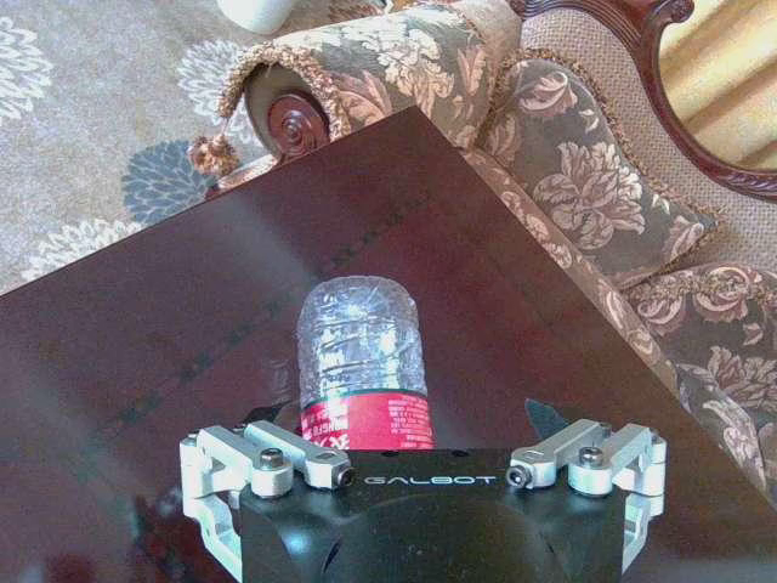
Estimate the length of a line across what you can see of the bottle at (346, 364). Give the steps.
Actual span ≈ 5.8 cm
Opposite edges: (299, 367), (422, 360)
Span in pixels = √((422 - 299)² + (367 - 360)²) = 123 px
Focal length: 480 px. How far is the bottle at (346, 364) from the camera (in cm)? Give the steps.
Depth = focal length × actual span / span in pixels = 480 × 5.8 / 123 = 22.6 cm
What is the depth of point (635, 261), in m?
1.290
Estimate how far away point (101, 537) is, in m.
0.187
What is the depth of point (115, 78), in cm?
127.8
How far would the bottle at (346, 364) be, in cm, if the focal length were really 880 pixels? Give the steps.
Depth = focal length × actual span / span in pixels = 880 × 5.8 / 123 = 41.5 cm
